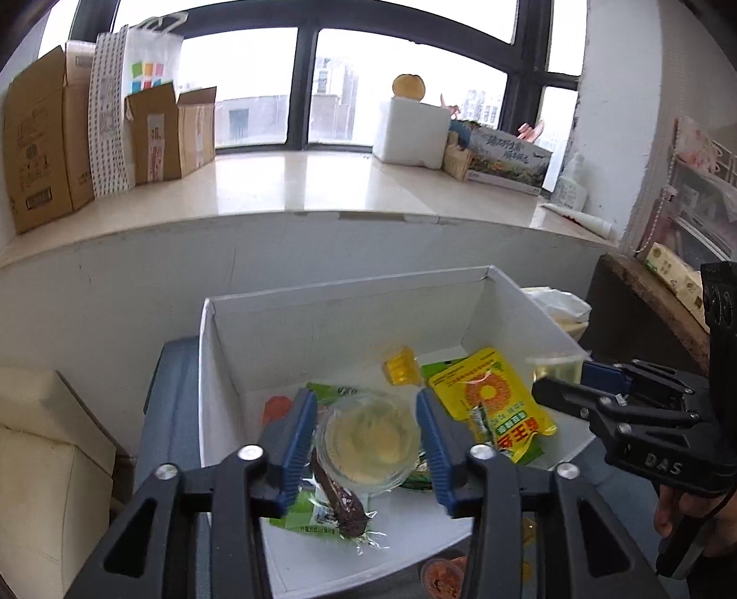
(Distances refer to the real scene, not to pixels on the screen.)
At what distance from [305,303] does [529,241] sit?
412 mm

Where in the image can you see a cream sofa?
(36, 444)

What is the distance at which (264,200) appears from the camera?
0.373 meters

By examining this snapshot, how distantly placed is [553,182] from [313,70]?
2.537ft

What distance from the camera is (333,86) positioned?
2.306 ft

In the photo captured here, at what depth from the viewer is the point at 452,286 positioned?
29.4 cm

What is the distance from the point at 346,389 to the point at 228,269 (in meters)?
0.221

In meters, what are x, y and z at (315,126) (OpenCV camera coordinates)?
(-0.156, -0.520, 0.767)

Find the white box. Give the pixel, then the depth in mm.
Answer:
(344, 287), 246 mm

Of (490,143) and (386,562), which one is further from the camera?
(490,143)

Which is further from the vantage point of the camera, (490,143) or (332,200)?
(490,143)

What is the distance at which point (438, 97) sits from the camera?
27.92 inches

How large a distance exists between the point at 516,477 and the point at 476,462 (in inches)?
0.51

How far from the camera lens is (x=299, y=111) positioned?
27.72 inches

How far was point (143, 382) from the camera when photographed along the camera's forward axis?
41.7 centimetres

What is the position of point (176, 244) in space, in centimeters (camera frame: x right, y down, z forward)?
(-24.4, -7.4, 31.6)

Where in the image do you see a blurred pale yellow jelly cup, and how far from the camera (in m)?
[368, 444], 0.110 m

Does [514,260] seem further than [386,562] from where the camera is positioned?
Yes

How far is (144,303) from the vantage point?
34.2 cm

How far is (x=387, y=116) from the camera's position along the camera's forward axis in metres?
0.632
